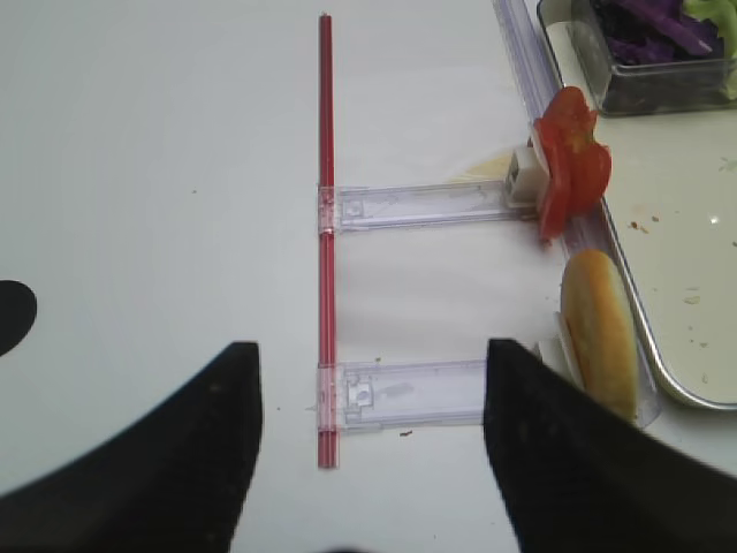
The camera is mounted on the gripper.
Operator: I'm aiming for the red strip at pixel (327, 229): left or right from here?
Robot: Left
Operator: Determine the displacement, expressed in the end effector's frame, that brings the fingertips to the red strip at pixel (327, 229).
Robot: Left: 2.8 cm, then down: 6.1 cm, then forward: 27.2 cm
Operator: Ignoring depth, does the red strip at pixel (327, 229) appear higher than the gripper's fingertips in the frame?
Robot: Yep
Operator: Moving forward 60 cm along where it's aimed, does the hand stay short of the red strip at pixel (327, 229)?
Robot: Nope
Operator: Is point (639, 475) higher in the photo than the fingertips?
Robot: Nope
